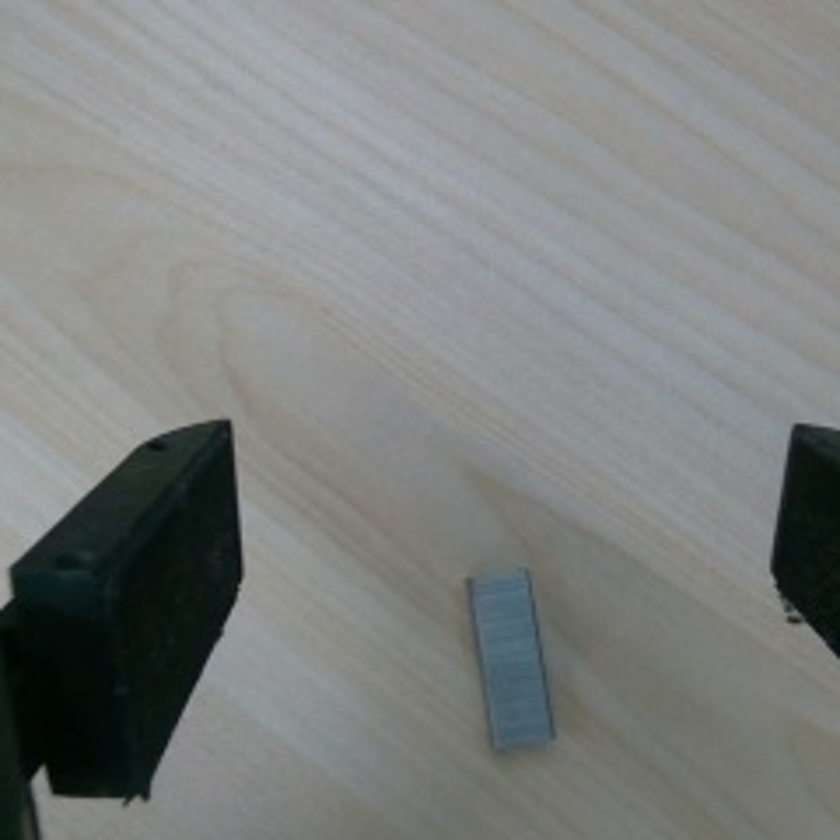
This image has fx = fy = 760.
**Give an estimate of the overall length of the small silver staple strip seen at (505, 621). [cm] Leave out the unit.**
3.4

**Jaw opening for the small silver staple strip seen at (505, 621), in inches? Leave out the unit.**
0.5

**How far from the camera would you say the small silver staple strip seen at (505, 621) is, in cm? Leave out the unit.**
15.6

